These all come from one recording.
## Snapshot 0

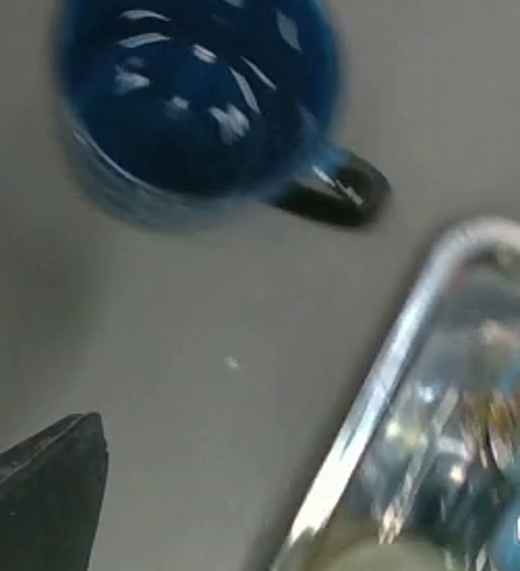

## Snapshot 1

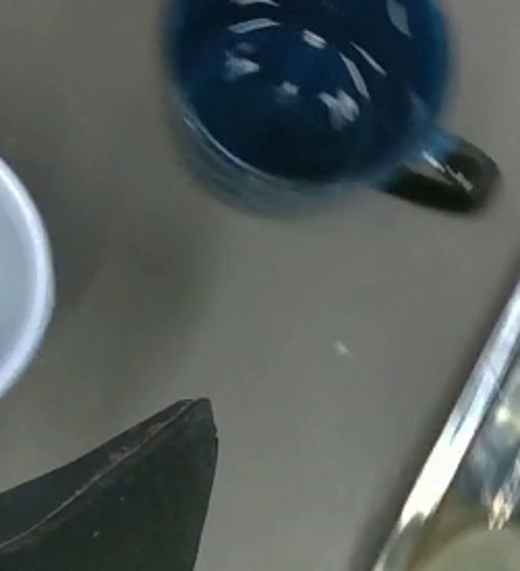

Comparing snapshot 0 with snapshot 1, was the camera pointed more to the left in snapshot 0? No.
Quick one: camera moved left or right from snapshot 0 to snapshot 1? Left.
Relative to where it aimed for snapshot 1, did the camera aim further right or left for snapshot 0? Right.
